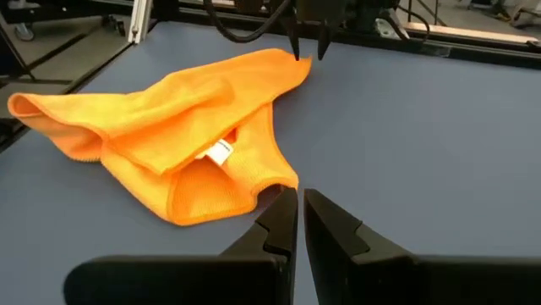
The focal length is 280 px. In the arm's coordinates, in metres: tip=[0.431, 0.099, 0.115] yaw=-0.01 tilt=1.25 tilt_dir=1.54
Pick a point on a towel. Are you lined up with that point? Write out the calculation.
Towel: at (179, 135)
Where the gripper would land if lowered straight down: below the image
Gap right in the image ≈ -0.096 m
Gap up in the image ≈ 0.145 m
Image right, in the arm's axes = (cos(yaw), sin(yaw)) = (cos(-0.01), sin(-0.01)) = (1.000, -0.010)
Image up, in the arm's axes = (-sin(yaw), cos(yaw)) = (0.010, 1.000)
Move = gap right × image right + gap up × image up = -0.096 × (1.000, -0.010) + 0.145 × (0.010, 1.000) = (-0.095, 0.146) m
Goal = tip + move = (0.431, 0.099) + (-0.095, 0.146) = (0.336, 0.245) m
Length of the move = √((-0.095)² + 0.146²) = 0.174 m
Lined up (within 0.02 m)? 0.174 ≥ 0.02, so no
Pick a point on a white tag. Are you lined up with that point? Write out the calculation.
White tag: at (218, 152)
Where the gripper would land if lowered straight down: below the image
Gap right in the image ≈ -0.054 m
Gap up in the image ≈ 0.115 m
Image right, in the arm's axes = (cos(yaw), sin(yaw)) = (cos(-0.01), sin(-0.01)) = (1.000, -0.010)
Image up, in the arm's axes = (-sin(yaw), cos(yaw)) = (0.010, 1.000)
Move = gap right × image right + gap up × image up = -0.054 × (1.000, -0.010) + 0.115 × (0.010, 1.000) = (-0.053, 0.116) m
Goal = tip + move = (0.431, 0.099) + (-0.053, 0.116) = (0.378, 0.215) m
Length of the move = √((-0.053)² + 0.116²) = 0.128 m
Lined up (within 0.02 m)? 0.128 ≥ 0.02, so no
